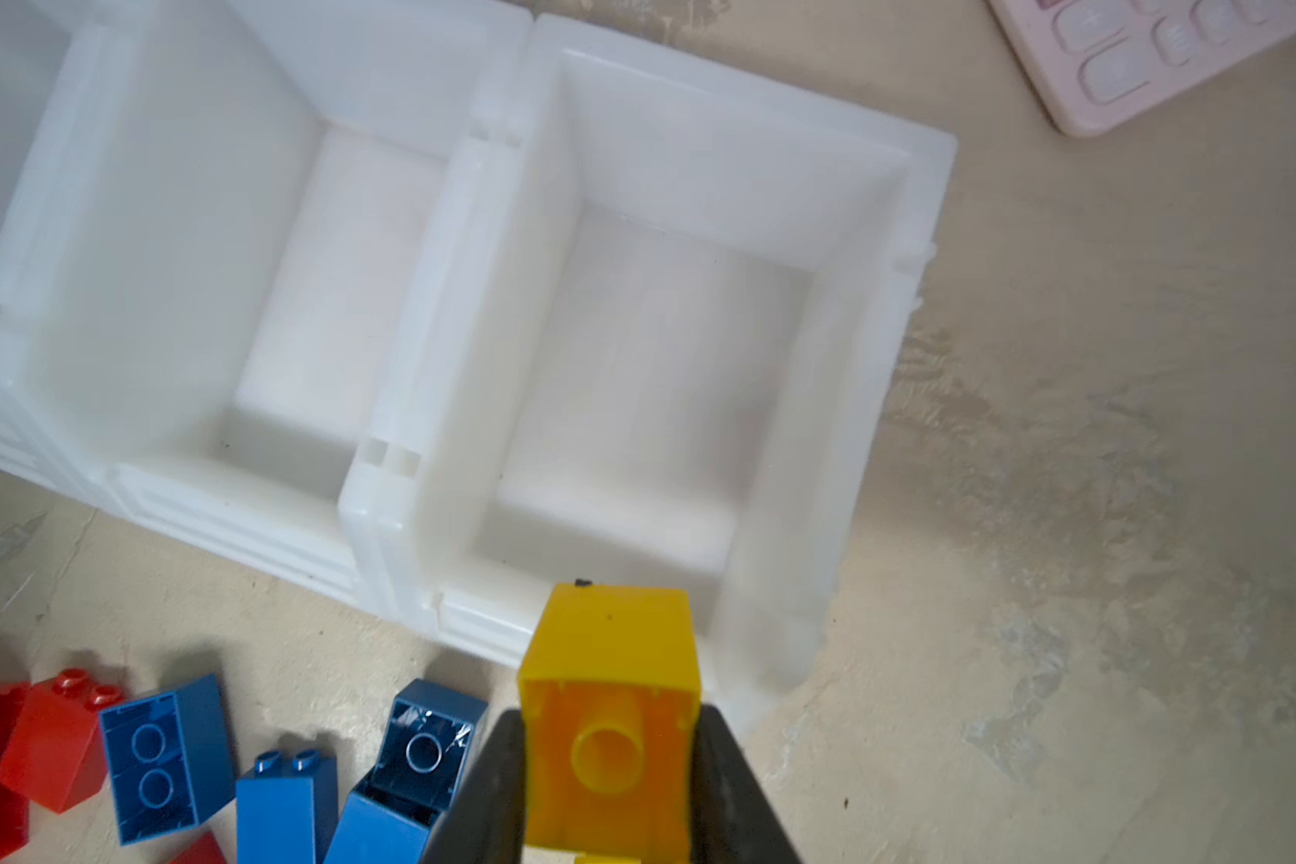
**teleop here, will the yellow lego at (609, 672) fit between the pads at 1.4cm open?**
nope

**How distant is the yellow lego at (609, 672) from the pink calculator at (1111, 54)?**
28.7cm

